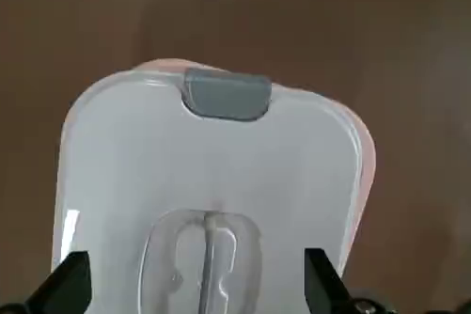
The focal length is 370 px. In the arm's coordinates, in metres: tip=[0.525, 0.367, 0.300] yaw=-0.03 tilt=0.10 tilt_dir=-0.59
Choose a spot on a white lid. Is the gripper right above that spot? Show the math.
White lid: pixel (169, 192)
Where the gripper would land: (195, 165)
Error right in the image ≈ -0.020 m
Error up in the image ≈ -0.021 m
Image right, in the arm's axes = (cos(yaw), sin(yaw)) = (cos(-0.03), sin(-0.03)) = (1.000, -0.030)
Image up, in the arm's axes = (-sin(yaw), cos(yaw)) = (0.030, 1.000)
Move = error right × image right + error up × image up = -0.020 × (1.000, -0.030) + (-0.021) × (0.030, 1.000) = (-0.021, -0.020) m
Goal = tip + move = (0.525, 0.367) + (-0.021, -0.020) = (0.504, 0.347) m
Length of the move = √((-0.021)² + (-0.020)²) = 0.029 m
Lined up (within 0.02 m)? 0.029 ≥ 0.02, so no
